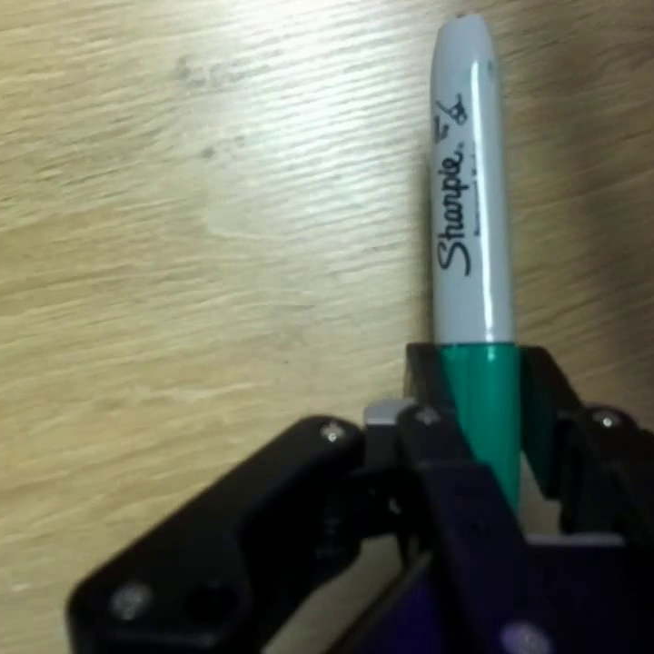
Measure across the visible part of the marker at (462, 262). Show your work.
Actual size ~ 2.0 cm
Endpoints: (432, 264), (510, 259)
Size in the image = sqrt((510 - 432)**2 + (264 - 259)**2) = 78 px
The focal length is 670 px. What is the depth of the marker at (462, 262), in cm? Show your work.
Distance = focal length * actual size / size in the image = 670 * 2.0 / 78 = 17.2 cm
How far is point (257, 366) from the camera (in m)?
0.230
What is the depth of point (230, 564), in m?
0.088
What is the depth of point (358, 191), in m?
0.231
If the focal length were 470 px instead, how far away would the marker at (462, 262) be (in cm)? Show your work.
Distance = focal length * actual size / size in the image = 470 * 2.0 / 78 = 12.1 cm
